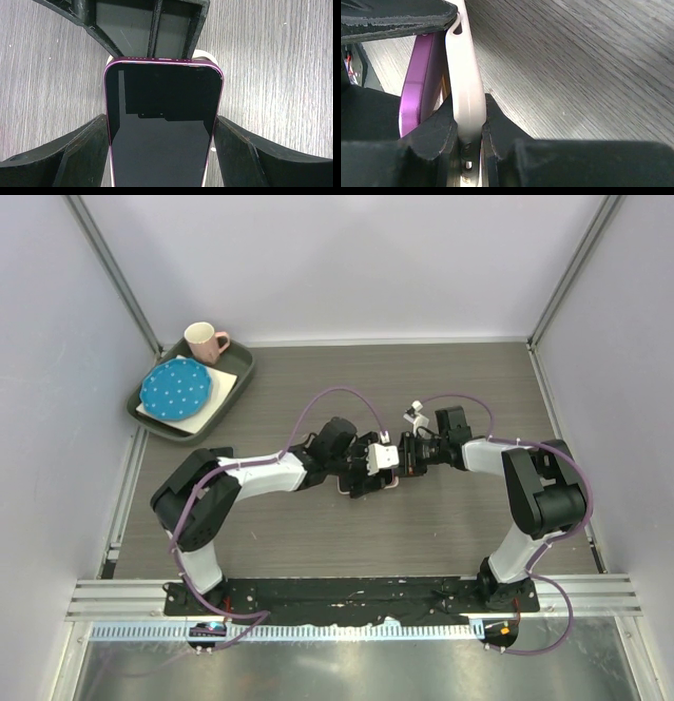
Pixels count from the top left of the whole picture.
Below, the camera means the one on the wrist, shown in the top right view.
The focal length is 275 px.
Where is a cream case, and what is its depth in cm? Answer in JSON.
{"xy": [461, 58], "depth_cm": 11.0}
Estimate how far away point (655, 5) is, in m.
0.110
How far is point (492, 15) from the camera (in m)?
0.192
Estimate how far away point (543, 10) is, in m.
0.156
